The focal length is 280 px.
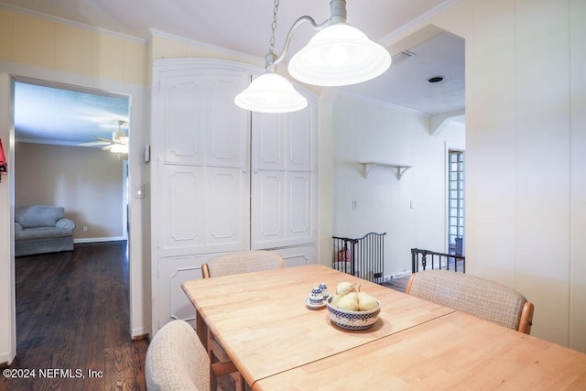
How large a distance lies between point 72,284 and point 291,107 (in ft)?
13.7

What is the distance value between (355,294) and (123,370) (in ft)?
6.33

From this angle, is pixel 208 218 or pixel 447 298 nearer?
pixel 447 298

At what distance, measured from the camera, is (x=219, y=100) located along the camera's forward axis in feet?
8.12

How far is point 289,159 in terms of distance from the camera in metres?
2.81

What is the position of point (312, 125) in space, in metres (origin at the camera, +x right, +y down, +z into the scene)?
(0.20, -0.72, 2.95)

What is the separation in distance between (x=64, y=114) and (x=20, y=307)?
9.78 ft

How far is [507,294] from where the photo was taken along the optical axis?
111 centimetres

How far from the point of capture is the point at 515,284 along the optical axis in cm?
158

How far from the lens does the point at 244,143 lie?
258 centimetres

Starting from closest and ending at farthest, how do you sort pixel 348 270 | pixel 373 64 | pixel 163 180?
pixel 373 64
pixel 163 180
pixel 348 270

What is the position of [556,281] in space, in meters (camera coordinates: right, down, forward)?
(1.33, 0.44, 1.44)

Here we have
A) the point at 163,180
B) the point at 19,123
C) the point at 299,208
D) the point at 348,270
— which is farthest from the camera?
the point at 19,123

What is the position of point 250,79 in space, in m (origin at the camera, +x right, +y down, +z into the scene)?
(-0.39, -1.07, 2.62)

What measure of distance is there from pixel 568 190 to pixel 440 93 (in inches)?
103

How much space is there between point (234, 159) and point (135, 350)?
1.73 m

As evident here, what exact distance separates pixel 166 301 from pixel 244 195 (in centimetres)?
107

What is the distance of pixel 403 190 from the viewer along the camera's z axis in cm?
433

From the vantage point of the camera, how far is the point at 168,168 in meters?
2.28

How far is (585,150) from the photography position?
4.38 feet

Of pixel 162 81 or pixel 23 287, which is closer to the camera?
pixel 162 81

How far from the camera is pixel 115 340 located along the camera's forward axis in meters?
2.38
